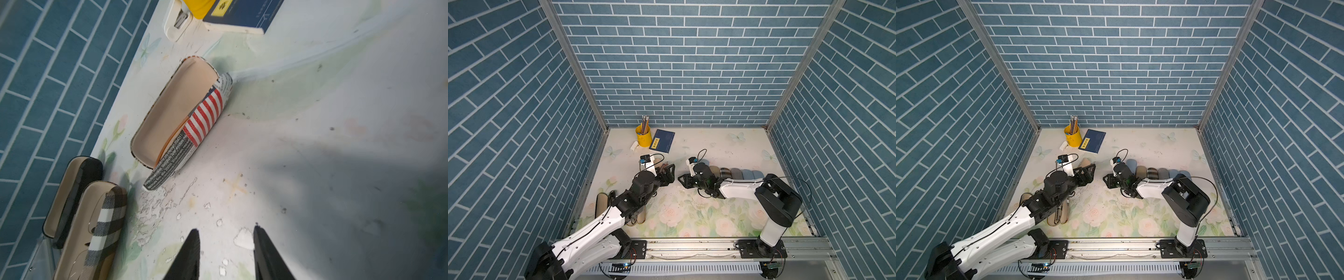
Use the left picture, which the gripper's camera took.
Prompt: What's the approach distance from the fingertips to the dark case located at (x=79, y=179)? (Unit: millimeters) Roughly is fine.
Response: 170 millimeters

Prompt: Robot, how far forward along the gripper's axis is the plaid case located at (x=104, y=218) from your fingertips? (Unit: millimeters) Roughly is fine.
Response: 87 millimeters

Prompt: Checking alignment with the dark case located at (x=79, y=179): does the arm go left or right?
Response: left

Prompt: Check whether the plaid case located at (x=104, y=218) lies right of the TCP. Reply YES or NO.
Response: NO

